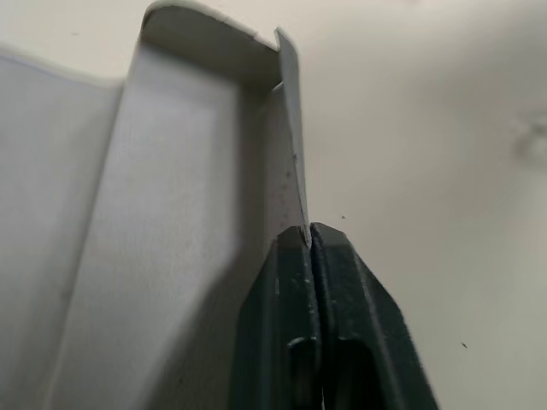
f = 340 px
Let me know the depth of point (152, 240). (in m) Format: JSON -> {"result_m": 0.101}
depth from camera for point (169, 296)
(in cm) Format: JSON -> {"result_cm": 9.3}
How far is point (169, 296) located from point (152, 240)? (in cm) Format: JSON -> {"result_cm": 1.8}
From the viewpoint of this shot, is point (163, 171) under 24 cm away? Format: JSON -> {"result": true}
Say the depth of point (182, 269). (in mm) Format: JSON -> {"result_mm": 98}
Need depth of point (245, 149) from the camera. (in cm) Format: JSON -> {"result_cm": 13.1}
